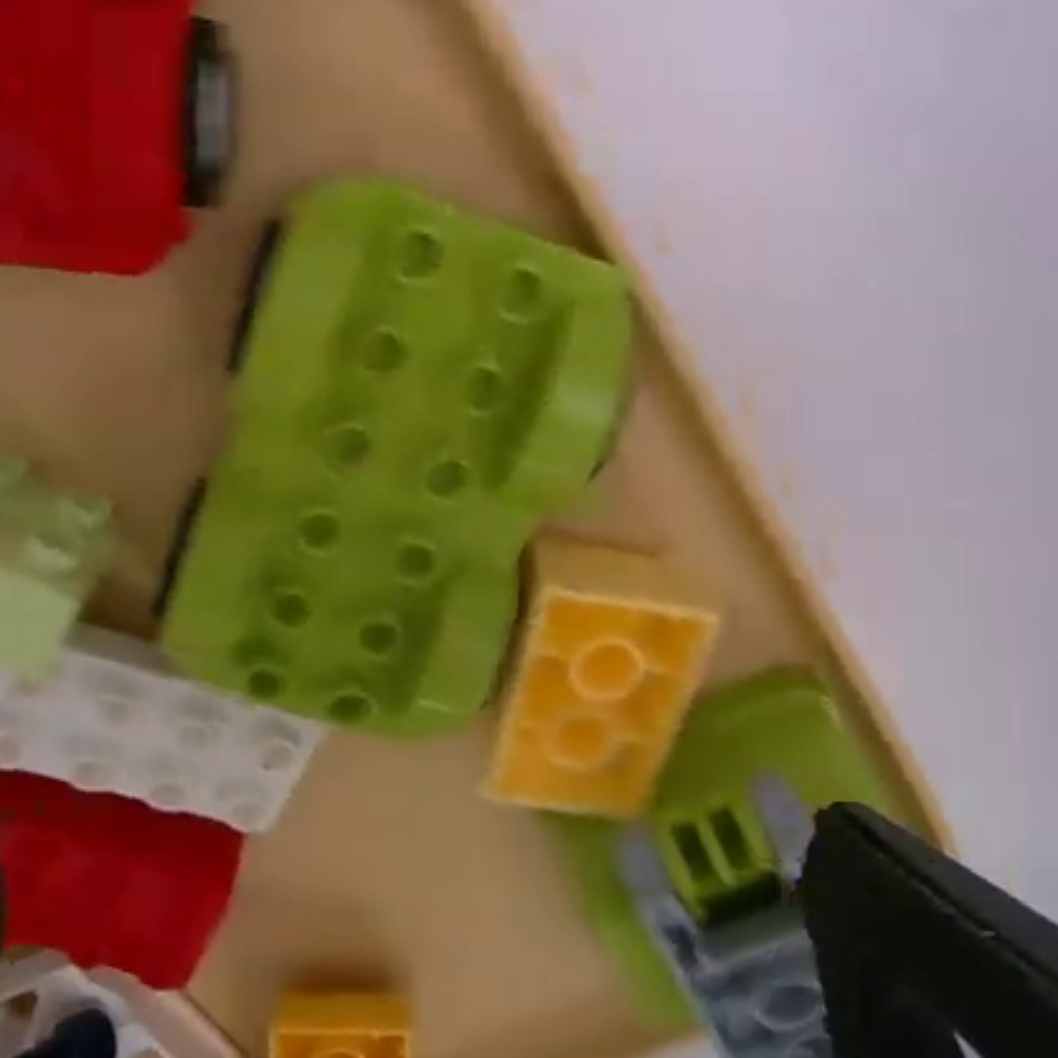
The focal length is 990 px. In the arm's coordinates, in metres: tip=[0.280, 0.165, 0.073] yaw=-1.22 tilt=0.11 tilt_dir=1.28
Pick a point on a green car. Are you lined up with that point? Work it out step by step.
Green car: at (379, 470)
Where the gripper would land: (439, 538)
Gap right in the picture ≈ -0.010 m
Gap up in the picture ≈ 0.013 m
Picture right, in the arm's axes = (cos(yaw), sin(yaw)) = (cos(-1.22), sin(-1.22)) = (0.344, -0.939)
Picture up, in the arm's axes = (-sin(yaw), cos(yaw)) = (0.939, 0.344)
Move = gap right × picture right + gap up × picture up = -0.010 × (0.344, -0.939) + 0.013 × (0.939, 0.344) = (0.009, 0.014) m
Target = tip + move = (0.280, 0.165) + (0.009, 0.014) = (0.289, 0.179) m
Distance to move = √(0.009² + 0.014²) = 0.017 m
Lined up (within 0.02 m)? 0.017 < 0.02, so yes
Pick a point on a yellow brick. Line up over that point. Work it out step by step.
Yellow brick: at (600, 681)
Where the gripper would land: (439, 538)
Gap right in the picture ≈ 0.029 m
Gap up in the picture ≈ -0.030 m
Picture right, in the arm's axes = (cos(yaw), sin(yaw)) = (cos(-1.22), sin(-1.22)) = (0.344, -0.939)
Picture up, in the arm's axes = (-sin(yaw), cos(yaw)) = (0.939, 0.344)
Move = gap right × picture right + gap up × picture up = 0.029 × (0.344, -0.939) + (-0.030) × (0.939, 0.344) = (-0.018, -0.038) m
Target = tip + move = (0.280, 0.165) + (-0.018, -0.038) = (0.262, 0.127) m
Distance to move = √((-0.018)² + (-0.038)²) = 0.042 m
Lined up before the move (within 0.02 m)? 0.042 ≥ 0.02, so no
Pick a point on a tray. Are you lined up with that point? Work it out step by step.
Tray: at (455, 896)
Where the gripper would land: (439, 538)
Gap right in the picture ≈ 0.004 m
Gap up in the picture ≈ -0.106 m
Picture right, in the arm's axes = (cos(yaw), sin(yaw)) = (cos(-1.22), sin(-1.22)) = (0.344, -0.939)
Picture up, in the arm's axes = (-sin(yaw), cos(yaw)) = (0.939, 0.344)
Move = gap right × picture right + gap up × picture up = 0.004 × (0.344, -0.939) + (-0.106) × (0.939, 0.344) = (-0.098, -0.040) m
Target = tip + move = (0.280, 0.165) + (-0.098, -0.040) = (0.182, 0.125) m
Distance to move = √((-0.098)² + (-0.040)²) = 0.106 m
Lined up (within 0.02 m)? 0.106 ≥ 0.02, so no
